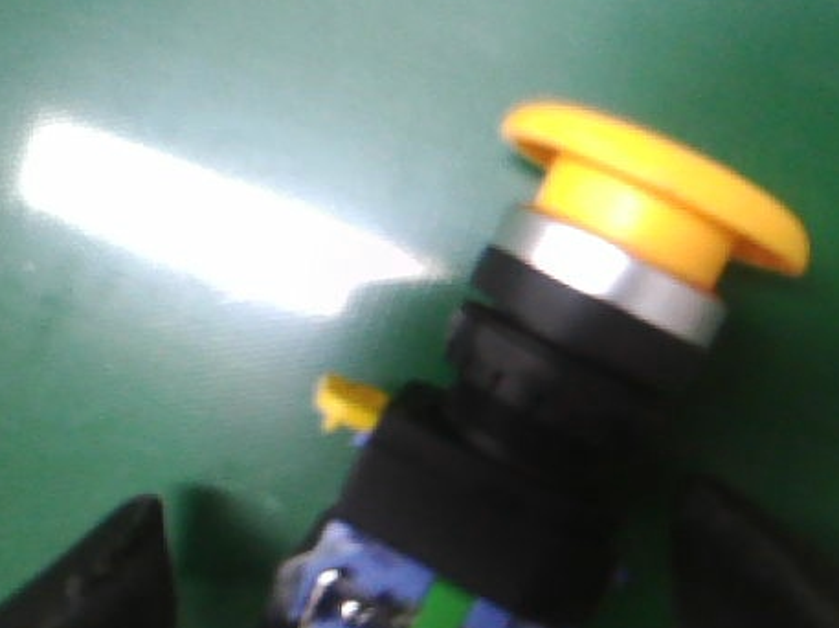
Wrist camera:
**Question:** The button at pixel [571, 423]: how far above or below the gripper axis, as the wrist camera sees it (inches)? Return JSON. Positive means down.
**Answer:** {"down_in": -1.1}

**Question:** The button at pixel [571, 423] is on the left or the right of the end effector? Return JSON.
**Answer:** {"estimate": "right"}

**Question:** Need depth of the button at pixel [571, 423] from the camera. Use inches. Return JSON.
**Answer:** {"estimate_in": 3.7}

